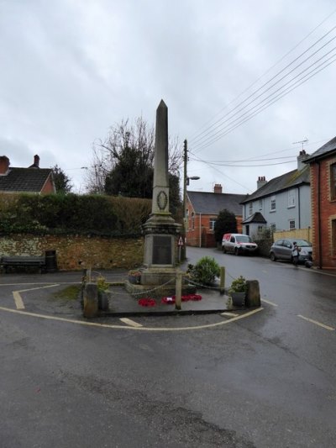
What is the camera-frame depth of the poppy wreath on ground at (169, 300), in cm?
982.8
